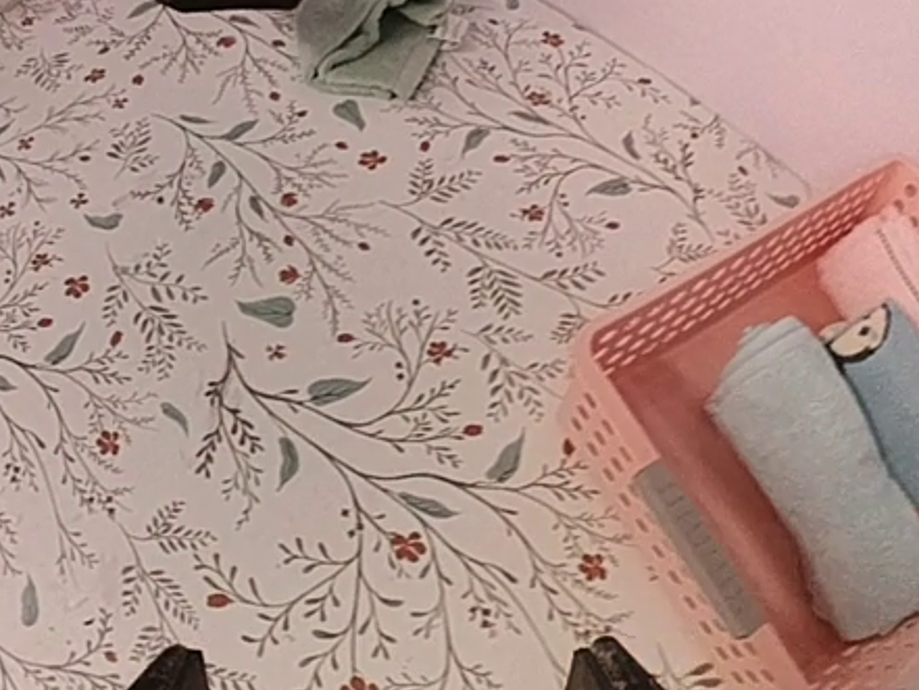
Query: If the left and right halves of the photo were swapped, would the blue towel seen at (888, 365) end up in the right half? Format: JSON
Result: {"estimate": "no"}
Query: Pulling the pink towel seen at (884, 261) to centre it in the picture: is the trailing edge its left or right side? Format: JSON
Result: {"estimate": "right"}
